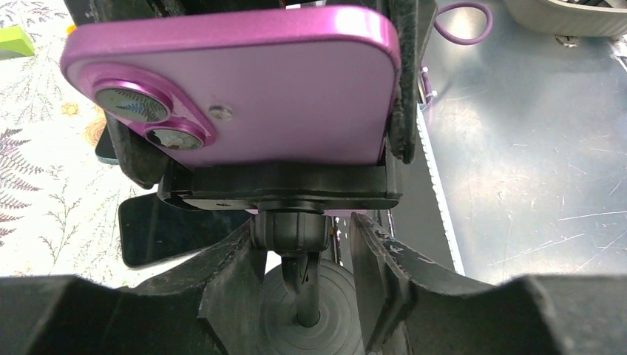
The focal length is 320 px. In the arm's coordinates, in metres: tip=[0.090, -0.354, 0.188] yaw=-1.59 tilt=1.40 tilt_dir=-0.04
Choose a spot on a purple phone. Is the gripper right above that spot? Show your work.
Purple phone: at (253, 86)
Spot straight below the gripper: (310, 220)
Offset right in the image: about -0.020 m
Offset up in the image: about -0.009 m (as if seen from straight overhead; perspective puts the point's pixel above the landing spot)
Image right, in the arm's axes = (cos(yaw), sin(yaw)) = (cos(-1.59), sin(-1.59)) = (-0.019, -1.000)
Image up, in the arm's axes = (-sin(yaw), cos(yaw)) = (1.000, -0.019)
Move = offset right * image right + offset up * image up = -0.020 * (-0.019, -1.000) + (-0.009) * (1.000, -0.019) = (-0.009, 0.020) m
Target = tip + move = (0.090, -0.354) + (-0.009, 0.020) = (0.081, -0.334) m
Length of the move = sqrt((-0.009)^2 + 0.020^2) = 0.022 m
Lined up (within 0.02 m)? 0.022 >= 0.02, so no
